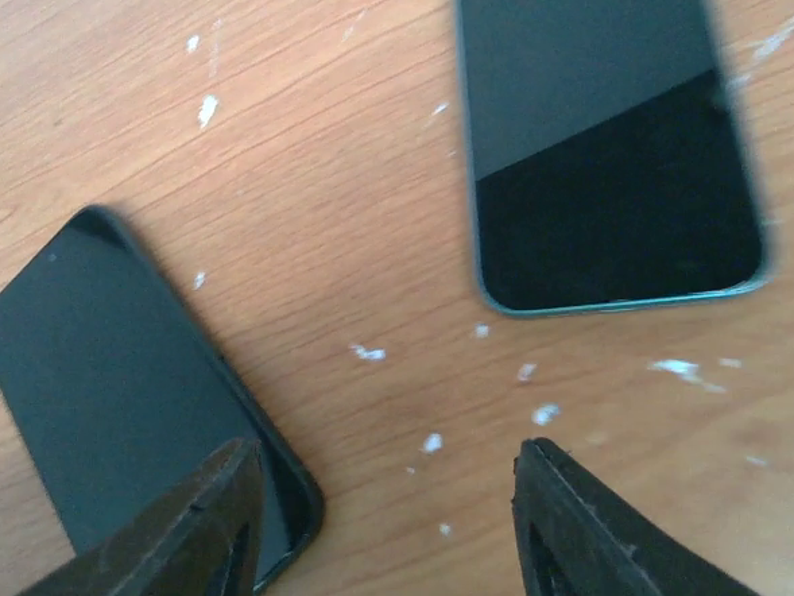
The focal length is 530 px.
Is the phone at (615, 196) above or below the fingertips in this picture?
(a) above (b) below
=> (a)
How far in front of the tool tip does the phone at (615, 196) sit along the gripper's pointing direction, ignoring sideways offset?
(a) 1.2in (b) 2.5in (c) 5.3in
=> (b)
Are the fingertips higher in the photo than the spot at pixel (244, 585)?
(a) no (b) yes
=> (b)
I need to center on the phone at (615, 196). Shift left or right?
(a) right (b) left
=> (a)
